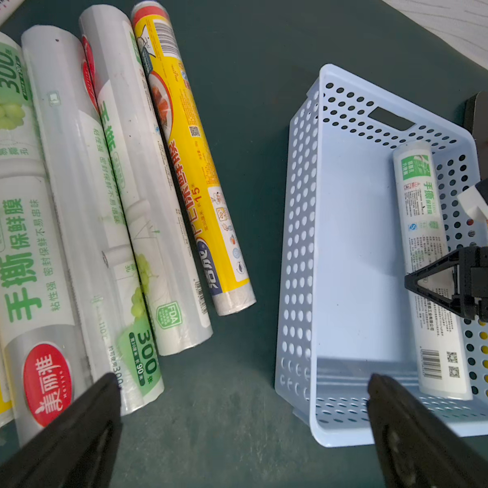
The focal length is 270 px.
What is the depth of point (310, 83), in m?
0.386
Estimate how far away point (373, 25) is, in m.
0.466
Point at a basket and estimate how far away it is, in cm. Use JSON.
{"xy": [346, 322], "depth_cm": 33.2}
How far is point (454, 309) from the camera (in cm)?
27.3
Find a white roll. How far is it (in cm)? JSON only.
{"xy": [104, 277], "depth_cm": 20.6}
